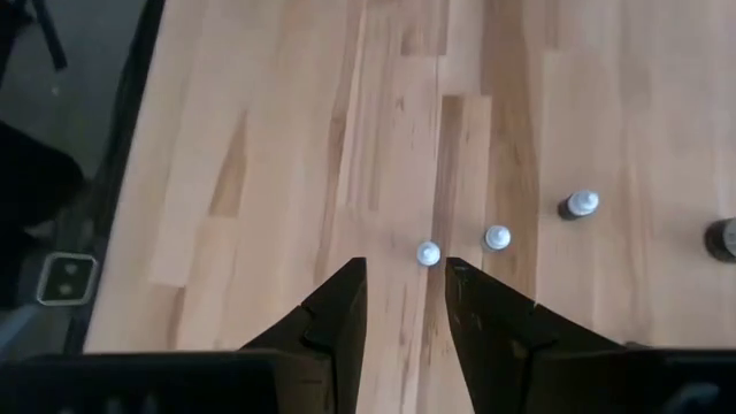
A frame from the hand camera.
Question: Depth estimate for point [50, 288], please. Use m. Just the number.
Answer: 0.318

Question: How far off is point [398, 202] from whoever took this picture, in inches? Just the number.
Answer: 13.1

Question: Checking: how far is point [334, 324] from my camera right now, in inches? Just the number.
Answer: 2.6

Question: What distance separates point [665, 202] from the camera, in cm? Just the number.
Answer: 29.9

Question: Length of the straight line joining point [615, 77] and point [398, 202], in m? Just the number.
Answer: 0.220

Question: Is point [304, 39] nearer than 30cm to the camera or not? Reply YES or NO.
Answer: NO

